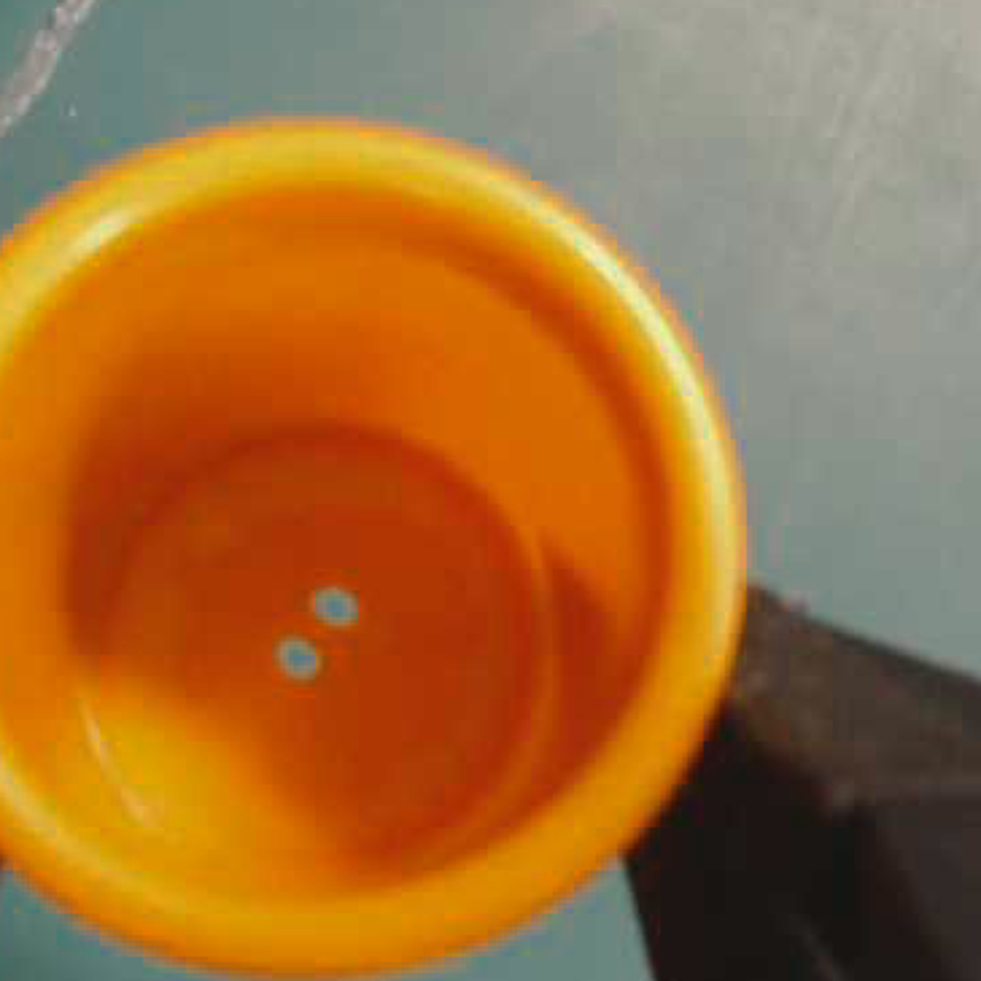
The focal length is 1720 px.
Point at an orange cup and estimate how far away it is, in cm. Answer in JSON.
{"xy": [308, 543], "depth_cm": 15.9}
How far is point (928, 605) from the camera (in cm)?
28.5
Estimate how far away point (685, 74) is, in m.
0.296
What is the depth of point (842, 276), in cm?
29.2
